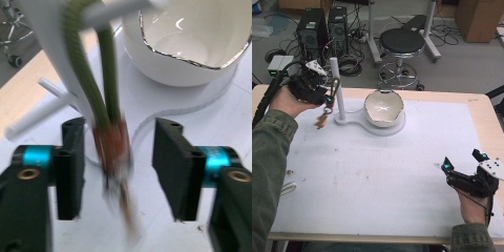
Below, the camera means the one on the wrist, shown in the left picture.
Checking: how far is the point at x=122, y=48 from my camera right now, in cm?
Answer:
31.3 centimetres
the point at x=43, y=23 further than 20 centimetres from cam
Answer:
no
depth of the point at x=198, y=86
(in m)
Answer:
0.285 metres
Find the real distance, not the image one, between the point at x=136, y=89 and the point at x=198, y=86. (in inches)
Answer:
2.9 inches
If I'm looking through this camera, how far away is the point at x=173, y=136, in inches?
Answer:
3.7 inches
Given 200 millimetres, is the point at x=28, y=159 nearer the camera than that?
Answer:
yes
